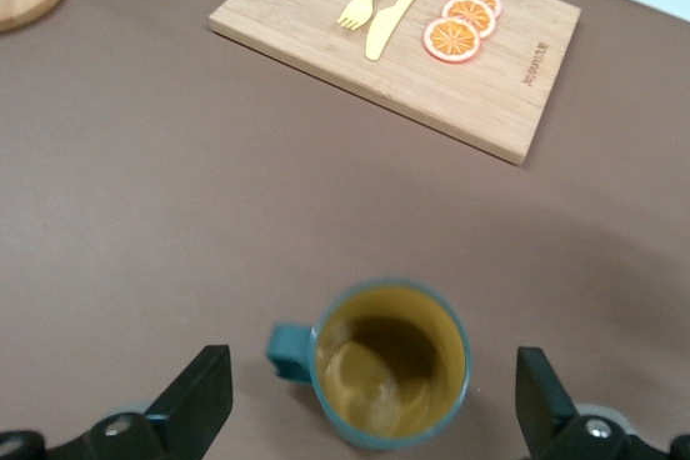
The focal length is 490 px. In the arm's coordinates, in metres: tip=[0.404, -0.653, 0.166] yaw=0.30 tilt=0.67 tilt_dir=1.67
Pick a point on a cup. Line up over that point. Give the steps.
Cup: pixel (389, 365)
Going straight down, the gripper lands at: (350, 430)
Offset right in the image ~ 0.024 m
Offset up in the image ~ 0.039 m
Image right, in the arm's axes = (cos(yaw), sin(yaw)) = (cos(0.30), sin(0.30)) = (0.955, 0.296)
Image up, in the arm's axes = (-sin(yaw), cos(yaw)) = (-0.296, 0.955)
Move = offset right * image right + offset up * image up = 0.024 * (0.955, 0.296) + 0.039 * (-0.296, 0.955) = (0.011, 0.044) m
Target = tip + move = (0.404, -0.653) + (0.011, 0.044) = (0.415, -0.609) m
Length of the move = sqrt(0.011**2 + 0.044**2) = 0.045 m
Lined up to begin with (within 0.02 m)? 0.045 >= 0.02, so no
